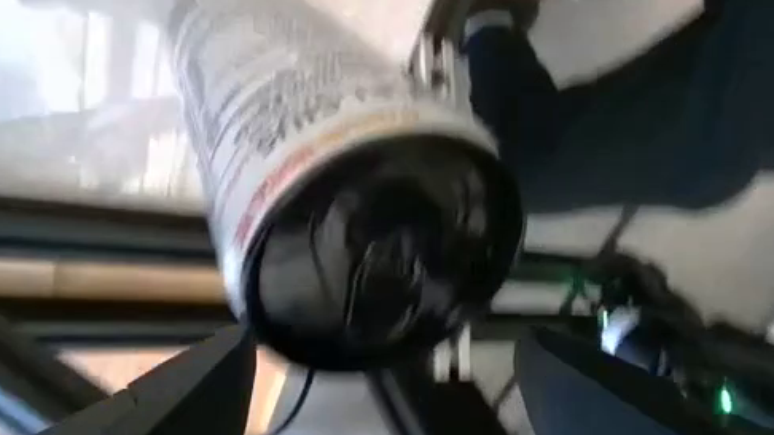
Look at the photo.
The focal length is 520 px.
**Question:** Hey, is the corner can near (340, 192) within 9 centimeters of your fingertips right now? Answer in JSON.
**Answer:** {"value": true}

